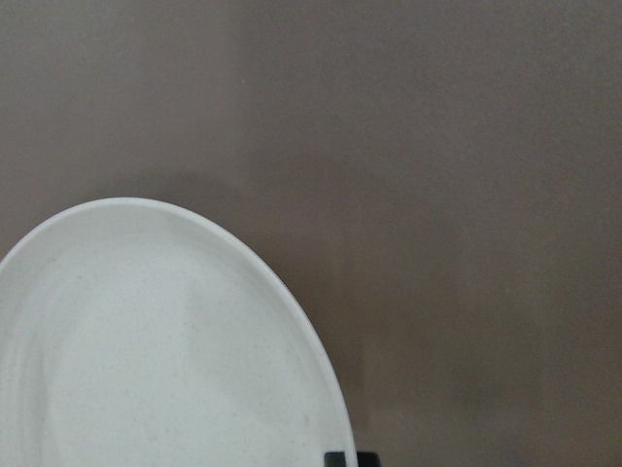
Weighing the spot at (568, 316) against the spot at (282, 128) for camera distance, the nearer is the spot at (568, 316).
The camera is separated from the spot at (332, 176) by 184mm.
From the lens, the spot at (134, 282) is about 194mm away.
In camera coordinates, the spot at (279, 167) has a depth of 192mm.
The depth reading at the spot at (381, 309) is 179mm.
